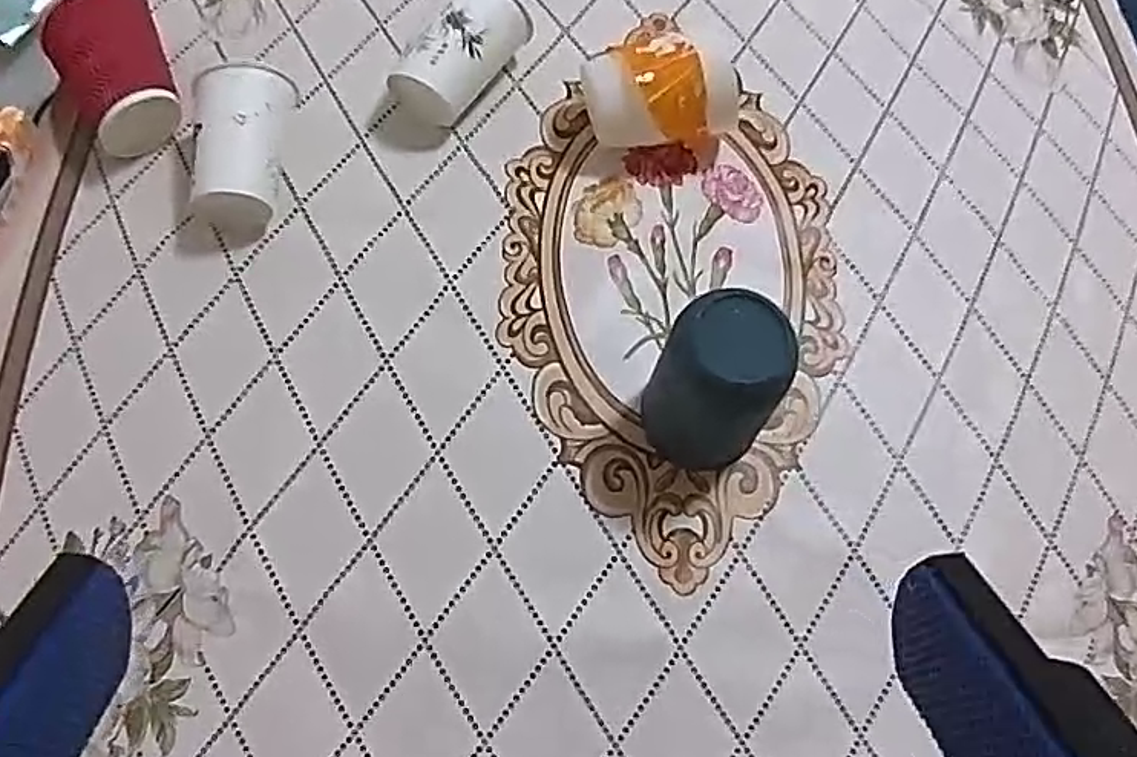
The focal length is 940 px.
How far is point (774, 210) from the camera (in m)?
0.590
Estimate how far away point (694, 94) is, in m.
0.555
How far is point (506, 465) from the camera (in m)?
0.511
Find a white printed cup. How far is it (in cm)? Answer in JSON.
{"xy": [458, 54], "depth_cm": 58.2}
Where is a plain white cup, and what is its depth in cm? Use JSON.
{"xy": [241, 143], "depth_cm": 54.7}
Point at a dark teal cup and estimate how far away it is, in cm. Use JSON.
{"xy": [719, 380], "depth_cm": 42.0}
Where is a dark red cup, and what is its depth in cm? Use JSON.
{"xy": [111, 66], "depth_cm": 56.6}
